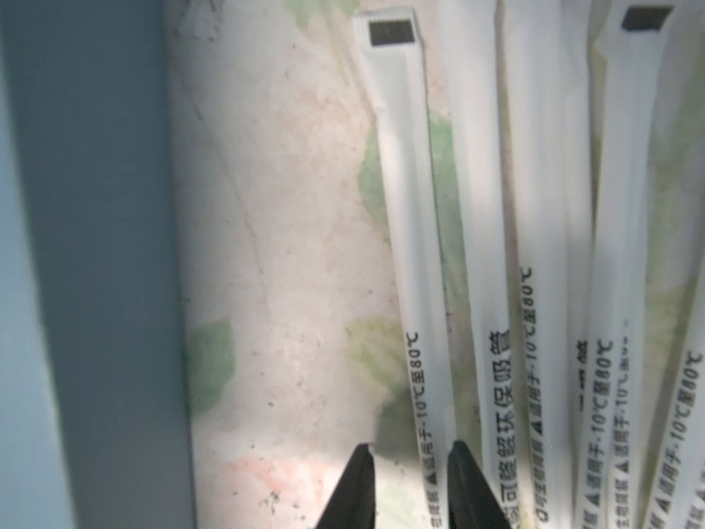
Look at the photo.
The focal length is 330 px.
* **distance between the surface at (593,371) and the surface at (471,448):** 42 millimetres
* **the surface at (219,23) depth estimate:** 84 millimetres
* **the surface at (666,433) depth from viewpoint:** 84 millimetres
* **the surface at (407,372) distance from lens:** 96 millimetres
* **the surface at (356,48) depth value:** 80 millimetres
